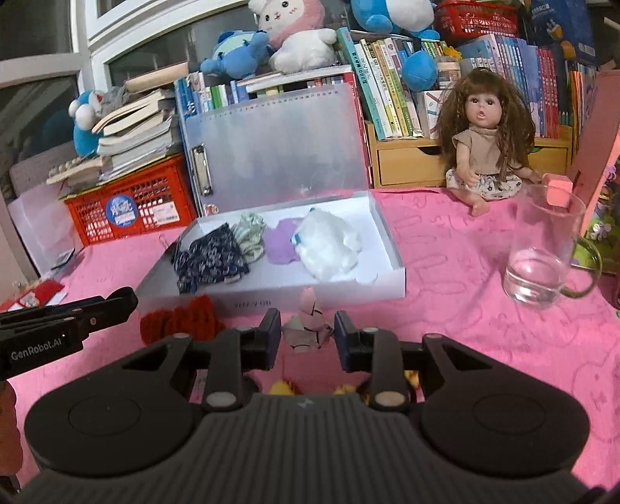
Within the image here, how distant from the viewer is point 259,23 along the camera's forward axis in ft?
1.69

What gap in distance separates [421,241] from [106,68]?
981mm

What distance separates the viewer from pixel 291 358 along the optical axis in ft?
0.75

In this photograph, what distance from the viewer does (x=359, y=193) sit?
447 millimetres

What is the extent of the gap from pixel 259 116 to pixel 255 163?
88mm

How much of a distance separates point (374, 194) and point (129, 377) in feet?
1.64

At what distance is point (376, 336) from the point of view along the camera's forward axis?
0.295 feet

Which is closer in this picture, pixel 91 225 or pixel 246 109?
pixel 246 109

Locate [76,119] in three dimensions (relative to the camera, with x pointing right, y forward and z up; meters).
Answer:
(-0.538, 0.465, 0.296)

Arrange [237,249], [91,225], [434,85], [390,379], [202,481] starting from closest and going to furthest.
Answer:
1. [202,481]
2. [390,379]
3. [237,249]
4. [434,85]
5. [91,225]

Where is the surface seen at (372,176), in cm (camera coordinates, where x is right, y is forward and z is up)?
(12.7, 53.0, 13.3)

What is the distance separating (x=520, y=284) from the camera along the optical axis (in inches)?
8.58

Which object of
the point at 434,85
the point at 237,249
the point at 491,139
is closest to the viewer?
the point at 237,249

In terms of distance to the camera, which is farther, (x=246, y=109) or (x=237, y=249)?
(x=246, y=109)

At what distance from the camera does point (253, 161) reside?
51.2 centimetres

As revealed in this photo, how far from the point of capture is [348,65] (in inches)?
17.76

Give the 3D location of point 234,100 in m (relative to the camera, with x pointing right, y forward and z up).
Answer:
(-0.140, 0.498, 0.283)

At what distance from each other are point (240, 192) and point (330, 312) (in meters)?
0.34

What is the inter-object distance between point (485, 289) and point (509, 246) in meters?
0.10

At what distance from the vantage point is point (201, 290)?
0.33 meters

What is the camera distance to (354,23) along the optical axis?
0.49m

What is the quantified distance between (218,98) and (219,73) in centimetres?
7.1

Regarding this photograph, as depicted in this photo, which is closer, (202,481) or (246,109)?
(202,481)
